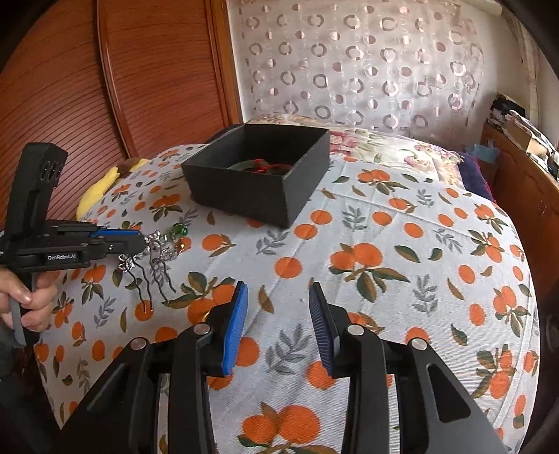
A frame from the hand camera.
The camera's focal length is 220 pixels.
- greater camera distance (point (321,220), point (203,272)): point (321,220)
- greater camera distance (point (245,251), point (299,102)): point (299,102)
- greater camera distance (point (456,241), point (233,403)): point (456,241)
